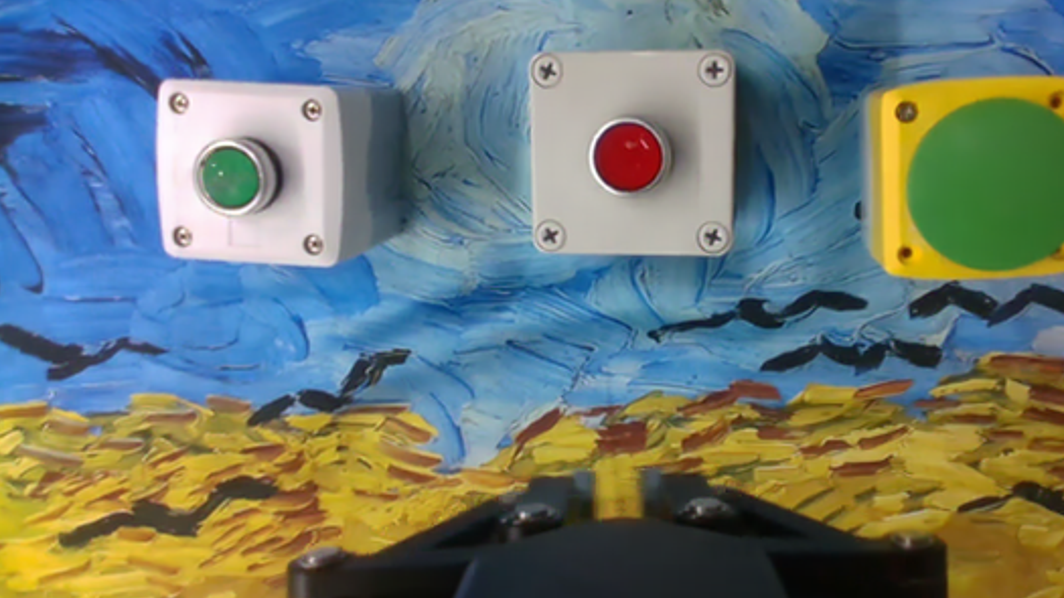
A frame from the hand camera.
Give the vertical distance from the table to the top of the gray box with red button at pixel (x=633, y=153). 9.3 centimetres
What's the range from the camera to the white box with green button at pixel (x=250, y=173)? 33.7 centimetres
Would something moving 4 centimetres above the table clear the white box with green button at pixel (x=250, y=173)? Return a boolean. false
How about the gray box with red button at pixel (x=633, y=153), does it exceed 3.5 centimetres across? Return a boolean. true
